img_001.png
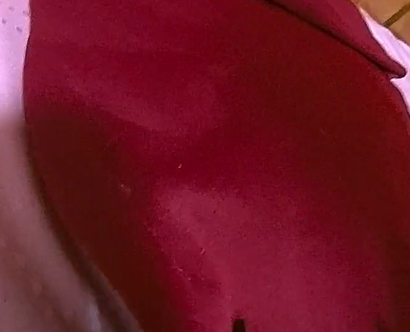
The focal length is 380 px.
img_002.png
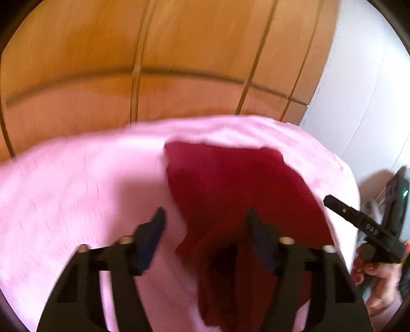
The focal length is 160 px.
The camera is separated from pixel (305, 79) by 26.3 in.
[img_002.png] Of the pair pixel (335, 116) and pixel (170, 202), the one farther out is pixel (335, 116).
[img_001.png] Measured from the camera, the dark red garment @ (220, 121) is 7.2 in away.
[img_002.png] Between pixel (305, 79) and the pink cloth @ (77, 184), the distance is 42.4 in.
